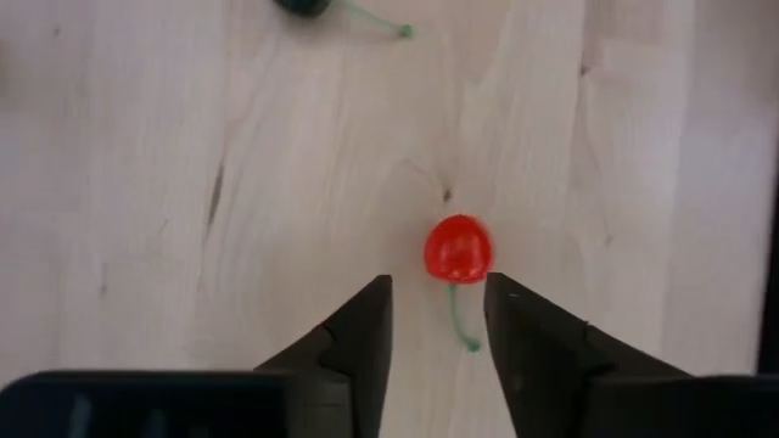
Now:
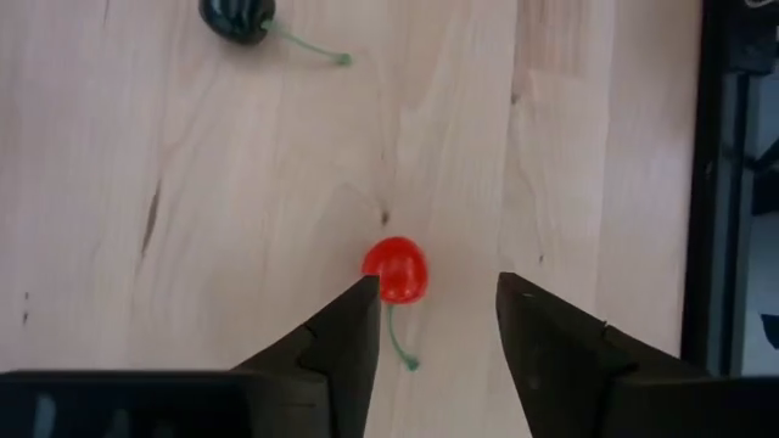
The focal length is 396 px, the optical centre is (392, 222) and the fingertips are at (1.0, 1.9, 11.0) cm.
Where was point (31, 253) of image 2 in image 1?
[105, 228]
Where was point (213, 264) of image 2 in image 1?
[275, 242]
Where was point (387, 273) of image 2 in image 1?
[451, 254]
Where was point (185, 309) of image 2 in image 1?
[249, 287]
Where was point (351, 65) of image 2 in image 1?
[412, 37]
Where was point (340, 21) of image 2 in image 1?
out of view
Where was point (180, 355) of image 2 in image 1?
[245, 332]
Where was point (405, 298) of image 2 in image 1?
[470, 278]
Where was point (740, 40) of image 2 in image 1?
out of view
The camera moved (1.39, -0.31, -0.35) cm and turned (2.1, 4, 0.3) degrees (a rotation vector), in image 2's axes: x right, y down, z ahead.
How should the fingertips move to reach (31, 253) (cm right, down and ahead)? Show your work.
In image 1: (105, 228)
Lens distortion: small
Without the rotation = (105, 228) rotated by (-2.1, -4, -0.3) degrees = (60, 245)
Parallax in x = 60 - 31 = 29 px
Pixels from centre = 60 - 392 = -332 px
Depth = (focal length × move right - pixels from centre × move ahead) / parallax = (396 × 1.39 - (-332) × (-0.35)) / 29 = (550.44 - 116.2) / 29 = 434.24 / 29 = 15.0 cm
Right of the camera ≈ -13.9 cm
Down from the camera ≈ 1.2 cm
From the fingertips = (right, down, depth) - fingertips = (-13.9, 1.2, 15.0) - (1.0, 1.9, 11.0) = (-14.9, -0.7, 4.0) cm
Between the fingers? no
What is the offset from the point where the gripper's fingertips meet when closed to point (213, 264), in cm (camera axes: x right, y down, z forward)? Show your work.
In image 1: (275, 242)
Lens distortion: small
Without the rotation = (275, 242) rotated by (-2.1, -4, -0.3) degrees = (244, 258)
Parallax in x = 244 - 213 = 31 px
Pixels from centre = 244 - 392 = -148 px
Depth = (focal length × move right - pixels from centre × move ahead) / parallax = (396 × 1.39 - (-148) × (-0.35)) / 31 = (550.44 - 51.8) / 31 = 498.64 / 31 = 16.1 cm
Right of the camera = (x - centre x) × depth / focal length = (213 - 392) × 16.1 / 396 = -7.3 cm
Down from the camera = (y - centre y) × depth / focal length = (264 - 222) × 16.1 / 396 = 1.7 cm
From the fingertips = (right, down, depth) - fingertips = (-7.3, 1.7, 16.1) - (1.0, 1.9, 11.0) = (-8.3, -0.2, 5.1) cm
Between the fingers? no
